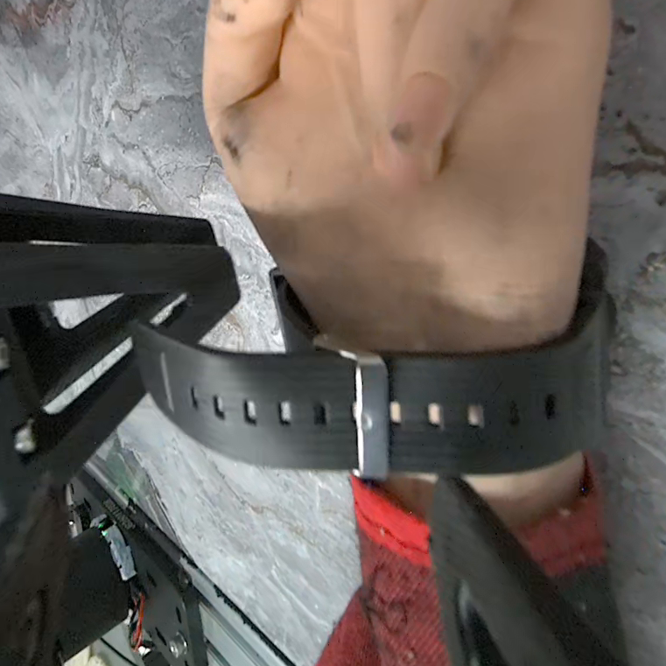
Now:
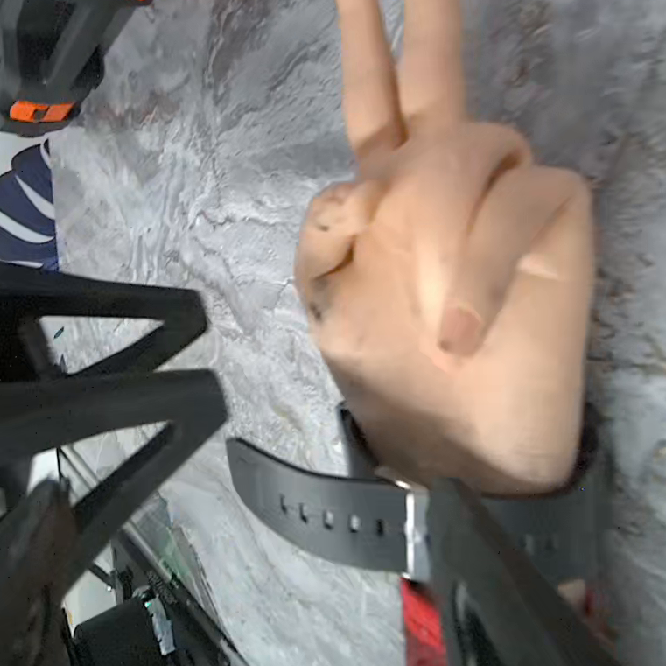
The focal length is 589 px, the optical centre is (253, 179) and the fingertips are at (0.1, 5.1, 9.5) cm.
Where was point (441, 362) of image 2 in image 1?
[397, 180]
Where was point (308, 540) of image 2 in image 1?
[231, 441]
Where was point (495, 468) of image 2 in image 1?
[471, 319]
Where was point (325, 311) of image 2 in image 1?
[242, 145]
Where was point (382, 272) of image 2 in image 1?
[315, 82]
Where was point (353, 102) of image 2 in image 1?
out of view
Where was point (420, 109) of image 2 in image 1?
out of view
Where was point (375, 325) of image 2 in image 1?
[308, 154]
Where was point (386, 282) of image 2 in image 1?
[321, 94]
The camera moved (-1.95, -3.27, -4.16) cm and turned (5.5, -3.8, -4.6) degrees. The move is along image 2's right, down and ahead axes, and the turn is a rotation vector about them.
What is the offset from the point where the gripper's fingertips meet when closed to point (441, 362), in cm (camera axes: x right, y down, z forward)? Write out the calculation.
Same point in image 1: (397, 180)
Lens distortion: small, but non-square pixels can throw off triangulation
Depth by eye ≈ 15.7 cm
Right of the camera ≈ 5.0 cm
Down from the camera ≈ 4.6 cm
Offset = (right, down, depth) - fingertips = (5.0, 4.6, 15.7) - (0.1, 5.1, 9.5) = (4.9, -0.5, 6.2) cm
Between the fingers? no
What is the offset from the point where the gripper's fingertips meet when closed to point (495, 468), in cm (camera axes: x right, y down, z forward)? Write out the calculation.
Same point in image 1: (471, 319)
Lens distortion: small, but non-square pixels can throw off triangulation
Depth by eye ≈ 15.1 cm
Right of the camera ≈ 6.2 cm
Down from the camera ≈ 6.9 cm
Offset = (right, down, depth) - fingertips = (6.2, 6.9, 15.1) - (0.1, 5.1, 9.5) = (6.1, 1.8, 5.6) cm
Between the fingers? no
